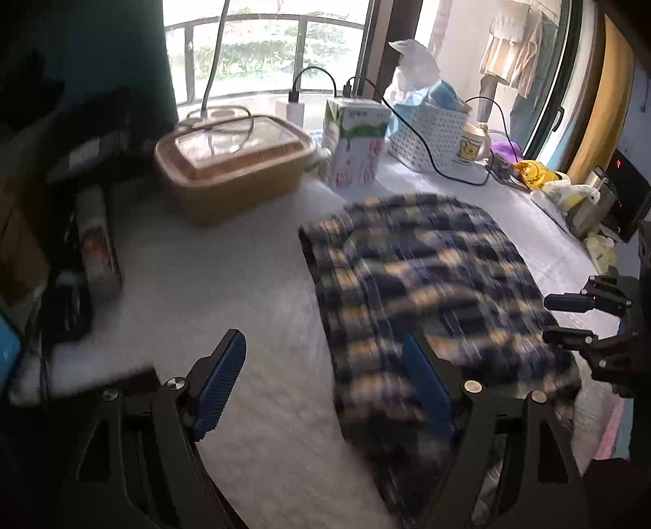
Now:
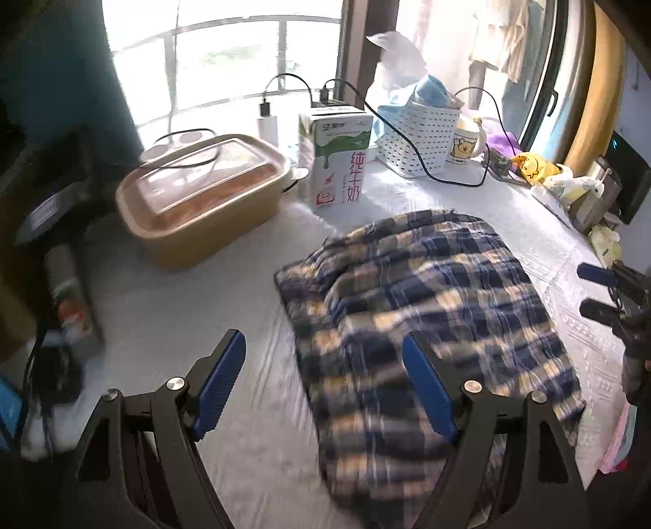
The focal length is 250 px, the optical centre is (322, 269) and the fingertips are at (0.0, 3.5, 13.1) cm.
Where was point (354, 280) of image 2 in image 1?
[368, 237]
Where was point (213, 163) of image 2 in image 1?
[247, 135]
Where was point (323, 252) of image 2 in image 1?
[343, 213]
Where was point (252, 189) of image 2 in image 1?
[282, 159]
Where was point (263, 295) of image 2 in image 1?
[285, 254]
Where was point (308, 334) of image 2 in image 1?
[330, 273]
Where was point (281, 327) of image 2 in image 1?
[302, 278]
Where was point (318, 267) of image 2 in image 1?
[339, 222]
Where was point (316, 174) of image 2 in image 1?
[338, 155]
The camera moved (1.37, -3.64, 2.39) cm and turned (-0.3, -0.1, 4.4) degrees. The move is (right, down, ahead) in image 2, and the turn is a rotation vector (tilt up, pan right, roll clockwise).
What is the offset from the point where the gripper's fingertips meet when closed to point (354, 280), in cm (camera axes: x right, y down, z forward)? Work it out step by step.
Same point in image 1: (368, 237)
Lens distortion: small
With the camera's turn undone = (368, 237) rotated by (0.3, 0.1, -4.4) degrees = (366, 232)
Parallax in y = 232 - 280 = -48 px
Pixels from centre = 232 - 269 = -37 px
Depth = (focal length * move down - pixels from centre * move ahead) / parallax = (250 * (-3.64) - (-37) * 2.39) / (-48) = (-910 - (-88.43)) / (-48) = -821.57 / (-48) = 17.1 cm
Right of the camera = (x - centre x) * depth / focal length = (354 - 322) * 17.1 / 250 = 2.2 cm
Down from the camera = (y - centre y) * depth / focal length = (280 - 269) * 17.1 / 250 = 0.8 cm
From the fingertips = (right, down, depth) - fingertips = (2.2, 0.8, 17.1) - (0.0, 3.5, 13.1) = (2.2, -2.7, 4.0) cm
Is that point where the fingertips would close? no
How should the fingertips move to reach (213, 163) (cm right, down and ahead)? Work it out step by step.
Same point in image 1: (247, 135)
Lens distortion: too large to triangulate
Estimated depth: about 20.9 cm
Right of the camera: about -10.5 cm
Down from the camera: about -10.2 cm
From the fingertips = (right, down, depth) - fingertips = (-10.5, -10.2, 20.9) - (0.0, 3.5, 13.1) = (-10.5, -13.7, 7.8) cm
Is that point where the fingertips would close? no
